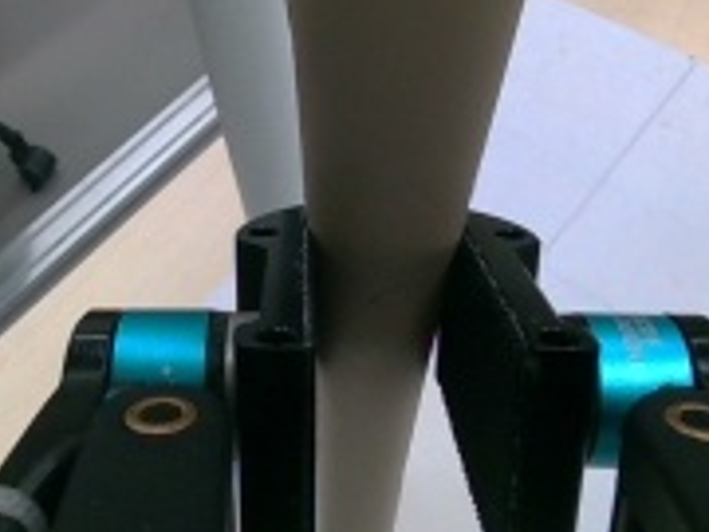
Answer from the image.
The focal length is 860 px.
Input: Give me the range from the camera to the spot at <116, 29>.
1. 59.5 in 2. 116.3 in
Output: 1
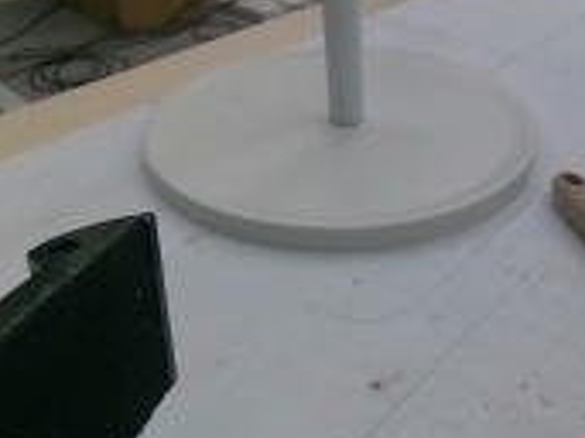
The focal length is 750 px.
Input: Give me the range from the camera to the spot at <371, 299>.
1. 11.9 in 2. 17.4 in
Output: 1
